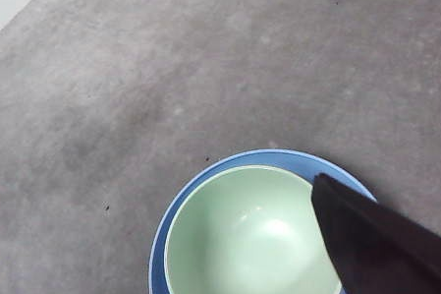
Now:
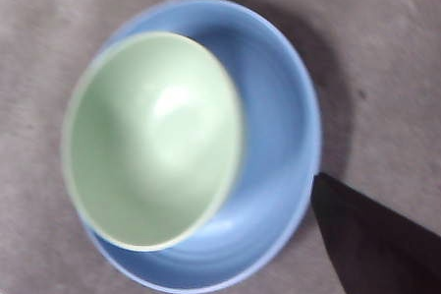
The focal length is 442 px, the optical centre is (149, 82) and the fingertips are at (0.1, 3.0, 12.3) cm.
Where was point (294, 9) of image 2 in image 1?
[386, 190]
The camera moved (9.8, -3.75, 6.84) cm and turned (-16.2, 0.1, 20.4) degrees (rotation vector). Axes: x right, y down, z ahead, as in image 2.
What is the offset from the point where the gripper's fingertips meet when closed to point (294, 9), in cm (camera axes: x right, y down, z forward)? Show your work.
In image 1: (386, 190)
Lens distortion: small
Corrected for the turn = (386, 190) rotated by (16.2, -0.1, -20.4) degrees = (385, -23)
Parallax in x = 385 − 294 = 91 px
Pixels from centre = 385 − 149 = 236 px
Depth = (focal length × move right − pixels from centre × move ahead) / parallax = (442 × 9.8 − 236 × 6.84) / 91 = (4331.6 − 1614.24) / 91 = 2717.36 / 91 = 29.9 cm
Right of the camera = (x − centre x) × depth / focal length = (294 − 149) × 29.9 / 442 = 9.8 cm
Down from the camera = (y − centre y) × depth / focal length = (9 − 82) × 29.9 / 442 = -4.9 cm
Offset = (right, down, depth) − fingertips = (9.8, -4.9, 29.9) − (0.1, 3.0, 12.3) = (9.7, -7.9, 17.6) cm
Between the fingers? no
